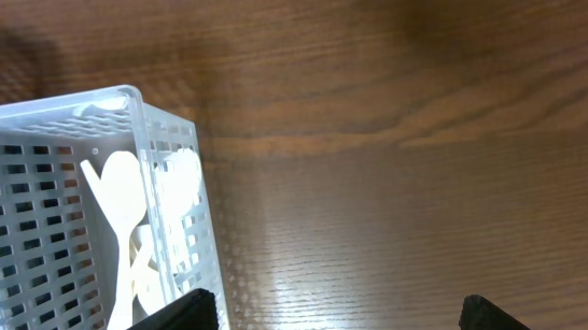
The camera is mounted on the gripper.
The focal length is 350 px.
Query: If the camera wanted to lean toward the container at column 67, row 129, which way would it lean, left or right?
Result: left
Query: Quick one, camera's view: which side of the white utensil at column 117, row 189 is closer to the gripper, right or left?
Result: right
